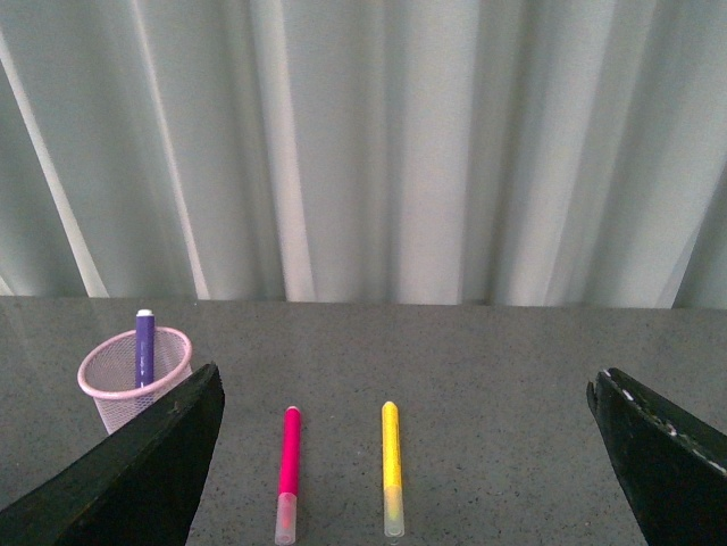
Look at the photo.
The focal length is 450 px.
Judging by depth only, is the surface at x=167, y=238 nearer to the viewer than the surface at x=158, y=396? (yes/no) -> no
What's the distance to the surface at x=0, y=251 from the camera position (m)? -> approx. 0.652 m
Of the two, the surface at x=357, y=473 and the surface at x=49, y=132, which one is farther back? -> the surface at x=49, y=132
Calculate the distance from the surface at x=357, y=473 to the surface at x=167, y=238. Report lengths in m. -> approx. 0.464 m
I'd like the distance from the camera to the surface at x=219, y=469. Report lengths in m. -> approx. 0.408 m
